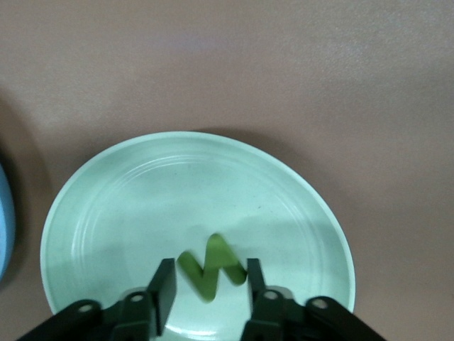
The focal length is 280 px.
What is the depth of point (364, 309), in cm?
19.6
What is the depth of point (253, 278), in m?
0.132
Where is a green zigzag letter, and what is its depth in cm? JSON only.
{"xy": [220, 256], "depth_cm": 15.0}
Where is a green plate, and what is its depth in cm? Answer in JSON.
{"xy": [149, 200], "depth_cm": 18.3}
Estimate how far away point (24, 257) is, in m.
0.215
